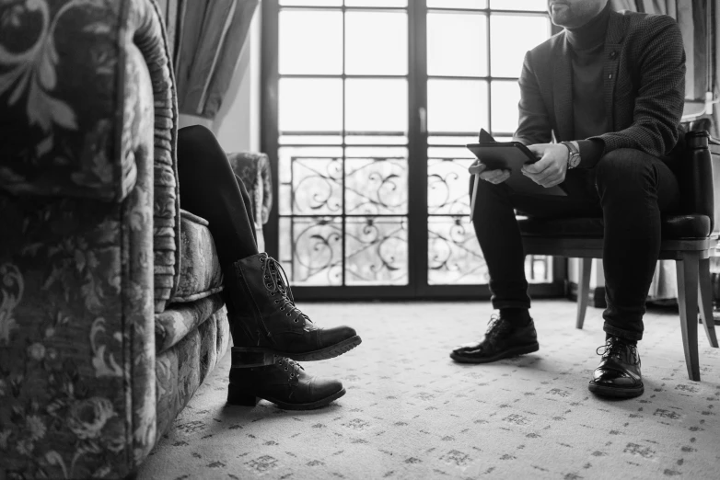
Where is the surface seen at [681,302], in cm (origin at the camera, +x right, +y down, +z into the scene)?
(80, 16, 129)

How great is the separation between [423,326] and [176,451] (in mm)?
1353

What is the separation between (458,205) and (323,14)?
1320 millimetres

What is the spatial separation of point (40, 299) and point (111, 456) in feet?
0.64

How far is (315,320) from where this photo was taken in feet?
7.14

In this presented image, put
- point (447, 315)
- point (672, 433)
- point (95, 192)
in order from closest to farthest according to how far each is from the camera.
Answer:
point (95, 192) < point (672, 433) < point (447, 315)

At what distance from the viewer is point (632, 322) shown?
1154 millimetres

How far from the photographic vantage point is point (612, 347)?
1.15m

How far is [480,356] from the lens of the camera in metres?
1.40

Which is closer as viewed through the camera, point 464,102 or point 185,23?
point 185,23

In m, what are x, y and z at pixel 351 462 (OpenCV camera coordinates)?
(-0.01, 0.32, 0.75)

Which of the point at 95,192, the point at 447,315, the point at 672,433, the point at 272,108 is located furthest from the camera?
the point at 272,108

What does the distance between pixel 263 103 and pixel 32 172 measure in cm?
244

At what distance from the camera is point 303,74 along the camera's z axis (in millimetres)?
2914

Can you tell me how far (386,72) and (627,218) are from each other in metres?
2.07

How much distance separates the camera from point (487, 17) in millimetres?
3004

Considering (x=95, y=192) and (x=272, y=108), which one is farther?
(x=272, y=108)

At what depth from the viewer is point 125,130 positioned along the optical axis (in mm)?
542

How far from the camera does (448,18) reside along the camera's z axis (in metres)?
2.98

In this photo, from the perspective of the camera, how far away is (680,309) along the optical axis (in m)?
1.29

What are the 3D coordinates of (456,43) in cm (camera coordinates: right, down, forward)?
(55, -113, 298)

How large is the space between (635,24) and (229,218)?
1.19m

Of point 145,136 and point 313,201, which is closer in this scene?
point 145,136
